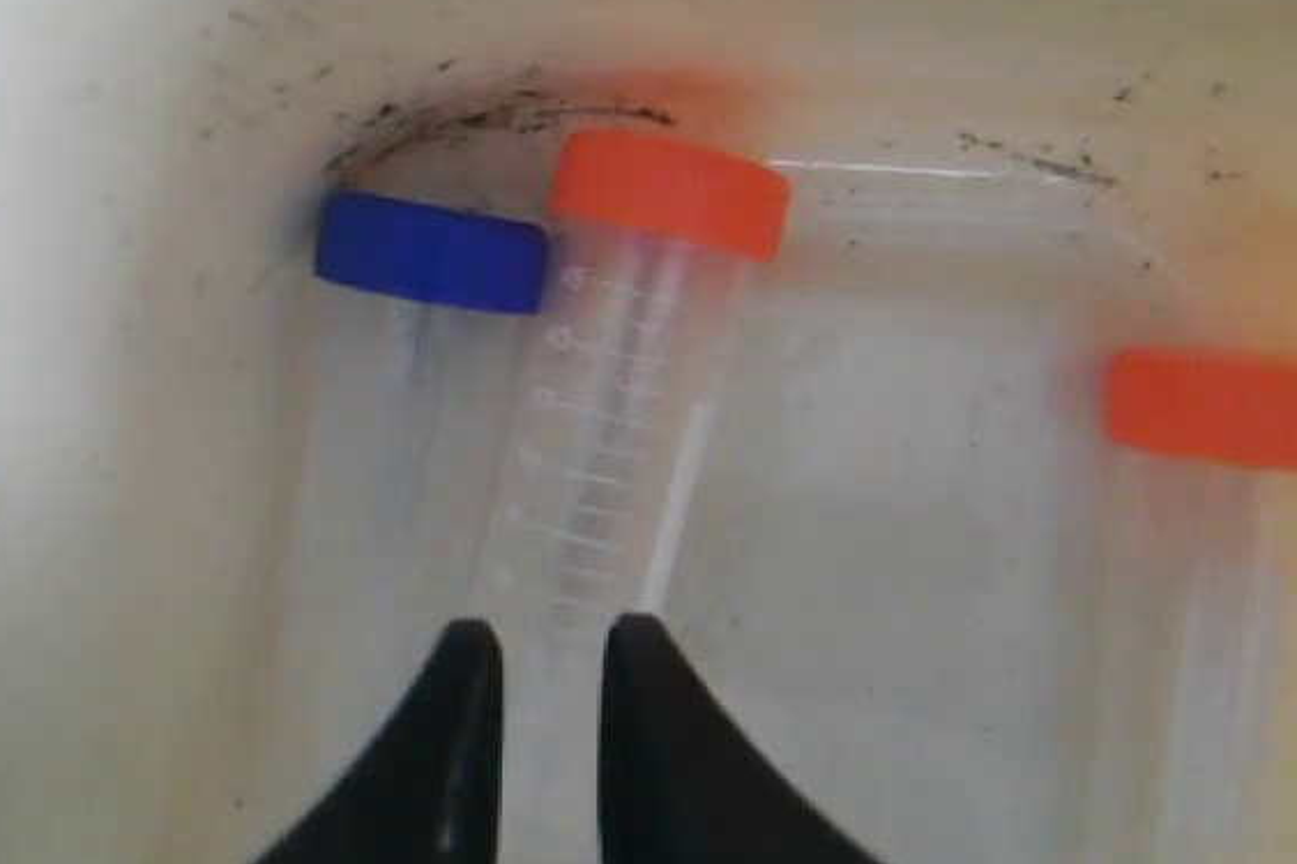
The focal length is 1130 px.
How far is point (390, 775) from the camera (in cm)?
8.5
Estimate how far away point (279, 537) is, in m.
0.187
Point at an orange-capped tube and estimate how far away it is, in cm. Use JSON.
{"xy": [618, 399], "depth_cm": 17.9}
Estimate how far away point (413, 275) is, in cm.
16.5
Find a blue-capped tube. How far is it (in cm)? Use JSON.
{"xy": [425, 249], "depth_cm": 16.5}
